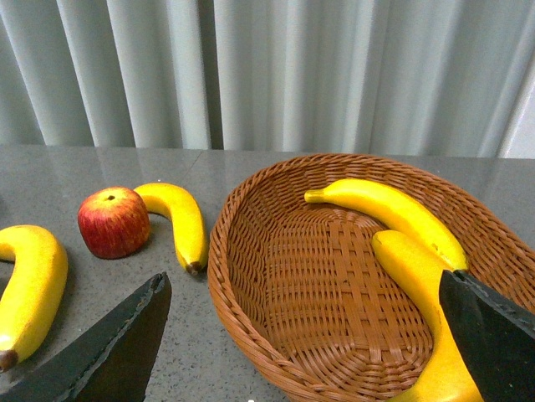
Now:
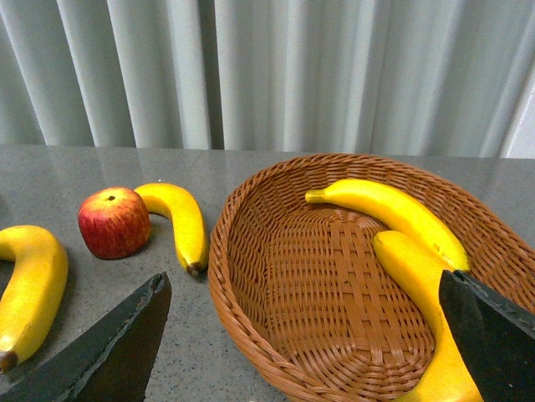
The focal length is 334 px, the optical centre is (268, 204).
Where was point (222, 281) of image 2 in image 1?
[222, 280]
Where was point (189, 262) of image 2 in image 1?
[188, 261]
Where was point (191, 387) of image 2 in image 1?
[190, 386]
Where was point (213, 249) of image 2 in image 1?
[213, 248]
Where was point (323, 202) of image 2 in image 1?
[322, 201]
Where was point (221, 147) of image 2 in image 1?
[220, 147]
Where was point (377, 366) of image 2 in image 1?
[376, 364]
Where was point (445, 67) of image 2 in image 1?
[444, 67]
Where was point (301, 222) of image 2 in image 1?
[300, 221]
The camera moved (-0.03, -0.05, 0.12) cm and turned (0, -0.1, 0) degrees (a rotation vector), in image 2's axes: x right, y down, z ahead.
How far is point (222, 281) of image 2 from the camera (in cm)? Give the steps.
Match in image 1: (222, 280)
Lens distortion: small
Corrected for the turn = (222, 280) rotated by (0, 0.1, 0) degrees = (223, 280)
Disparity in x = 223 - 222 = 1 px, too small to triangulate
Depth by eye ≈ 22.5 cm
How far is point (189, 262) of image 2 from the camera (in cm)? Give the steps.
Match in image 1: (188, 261)
Lens distortion: small
Corrected for the turn = (188, 261) rotated by (0, 0.1, 0) degrees = (189, 261)
Disparity in y = 261 - 262 = -1 px, too small to triangulate
Depth by eye ≈ 30.5 cm
